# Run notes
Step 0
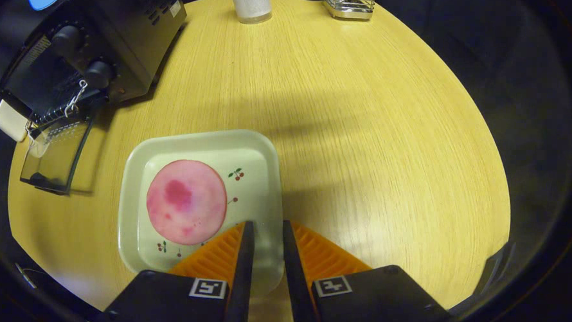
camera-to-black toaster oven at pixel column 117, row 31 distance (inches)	4.9
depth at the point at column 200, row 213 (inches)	6.6
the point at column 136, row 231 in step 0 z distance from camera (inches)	6.4
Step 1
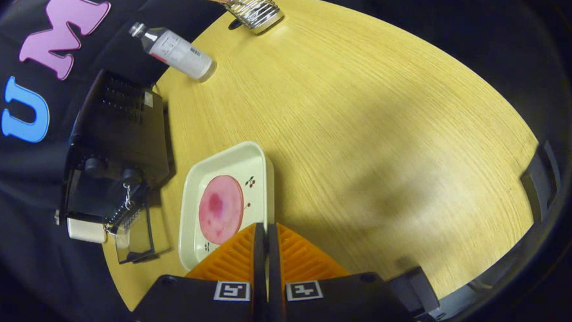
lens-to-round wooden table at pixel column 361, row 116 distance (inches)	8.0
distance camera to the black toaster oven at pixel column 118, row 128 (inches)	10.1
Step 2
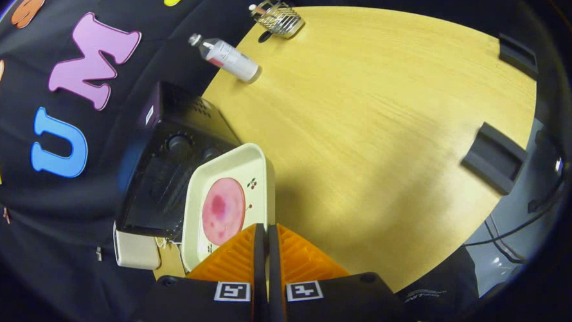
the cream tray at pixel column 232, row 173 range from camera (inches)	8.8
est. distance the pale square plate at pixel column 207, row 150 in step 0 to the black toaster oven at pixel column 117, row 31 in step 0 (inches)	7.3
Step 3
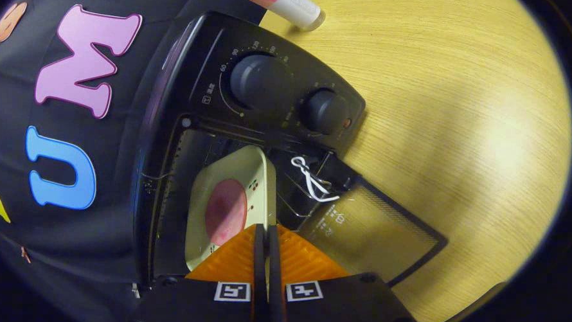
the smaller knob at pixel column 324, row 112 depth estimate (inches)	5.8
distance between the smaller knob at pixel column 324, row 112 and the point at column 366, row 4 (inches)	10.4
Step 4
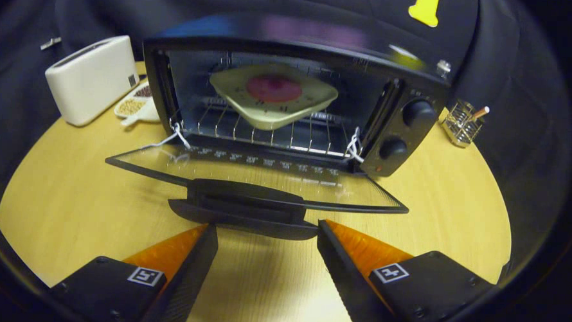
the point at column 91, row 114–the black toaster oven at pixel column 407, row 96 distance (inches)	22.3
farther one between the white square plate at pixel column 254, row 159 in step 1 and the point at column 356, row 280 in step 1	white square plate at pixel column 254, row 159 in step 1
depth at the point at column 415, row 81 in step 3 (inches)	7.1
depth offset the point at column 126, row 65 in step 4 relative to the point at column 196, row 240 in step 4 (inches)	8.7
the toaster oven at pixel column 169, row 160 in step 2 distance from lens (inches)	12.3
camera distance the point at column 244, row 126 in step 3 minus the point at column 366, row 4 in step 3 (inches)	-3.5
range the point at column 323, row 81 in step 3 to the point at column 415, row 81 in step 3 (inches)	4.8
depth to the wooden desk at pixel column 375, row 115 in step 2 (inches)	10.5
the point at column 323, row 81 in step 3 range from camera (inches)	5.7
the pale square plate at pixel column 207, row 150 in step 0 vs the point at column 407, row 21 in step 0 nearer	pale square plate at pixel column 207, row 150 in step 0
